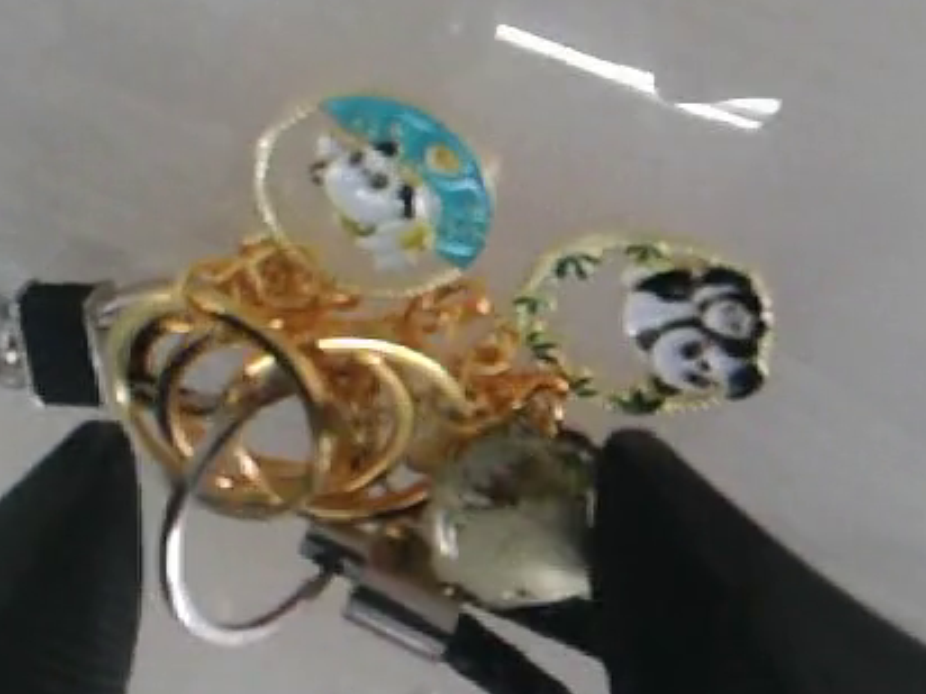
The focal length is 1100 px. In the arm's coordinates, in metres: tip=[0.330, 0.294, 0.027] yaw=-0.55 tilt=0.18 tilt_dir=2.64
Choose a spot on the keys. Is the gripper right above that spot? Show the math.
Keys: pixel (345, 371)
Where the gripper would land: (378, 505)
Offset right in the image ~ -0.005 m
Offset up in the image ~ 0.012 m
Image right, in the arm's axes = (cos(yaw), sin(yaw)) = (cos(-0.55), sin(-0.55)) = (0.853, -0.523)
Image up, in the arm's axes = (-sin(yaw), cos(yaw)) = (0.523, 0.853)
Move = offset right * image right + offset up * image up = -0.005 * (0.853, -0.523) + 0.012 * (0.523, 0.853) = (0.002, 0.013) m
Target = tip + move = (0.330, 0.294) + (0.002, 0.013) = (0.332, 0.307) m
Length of the move = sqrt(0.002**2 + 0.013**2) = 0.013 m
Lined up (within 0.02 m)? 0.013 < 0.02, so yes
